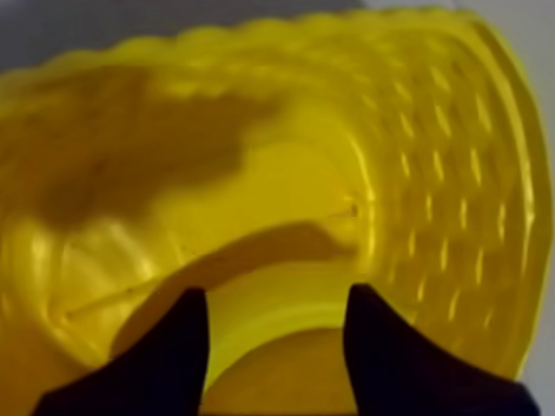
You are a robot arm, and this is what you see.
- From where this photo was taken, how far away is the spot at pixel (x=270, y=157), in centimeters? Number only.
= 22.2
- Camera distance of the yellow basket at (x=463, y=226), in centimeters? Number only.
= 20.6
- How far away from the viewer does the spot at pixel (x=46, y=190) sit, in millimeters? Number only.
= 178
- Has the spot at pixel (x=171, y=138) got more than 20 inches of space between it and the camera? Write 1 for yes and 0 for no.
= 0
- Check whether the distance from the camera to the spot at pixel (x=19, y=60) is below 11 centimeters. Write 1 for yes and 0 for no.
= 0
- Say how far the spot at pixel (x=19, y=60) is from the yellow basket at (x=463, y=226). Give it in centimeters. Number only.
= 22.0
